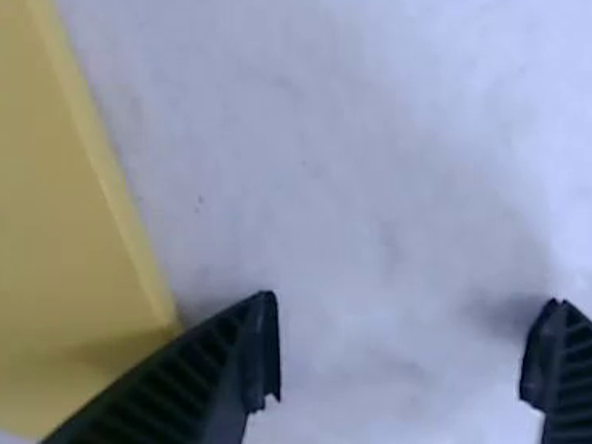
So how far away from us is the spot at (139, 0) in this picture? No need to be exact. 4 inches
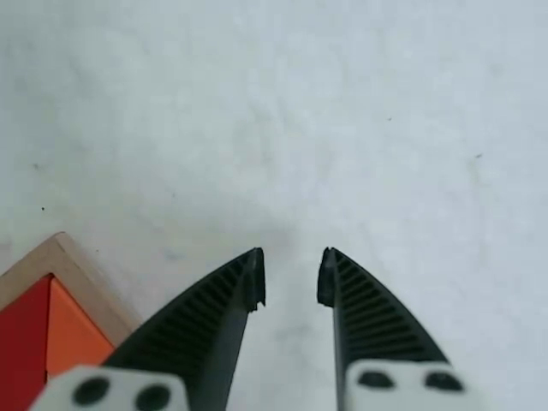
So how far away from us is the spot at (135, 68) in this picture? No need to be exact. 5 inches
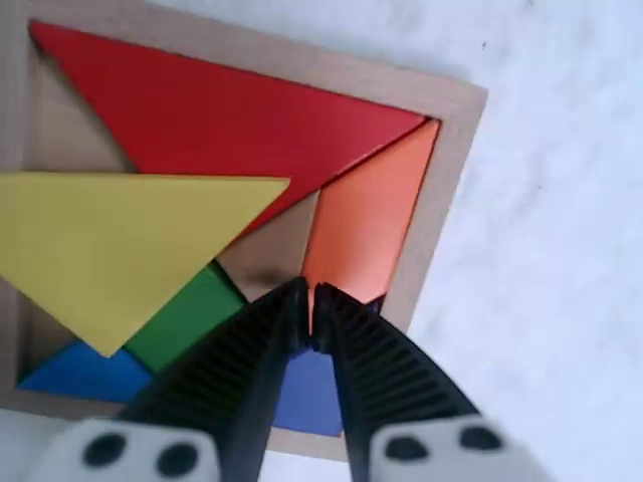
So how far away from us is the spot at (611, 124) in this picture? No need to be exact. 5 inches
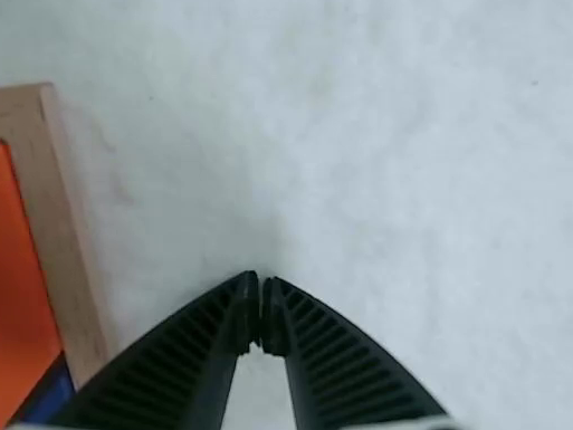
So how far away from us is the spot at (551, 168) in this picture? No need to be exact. 4 inches
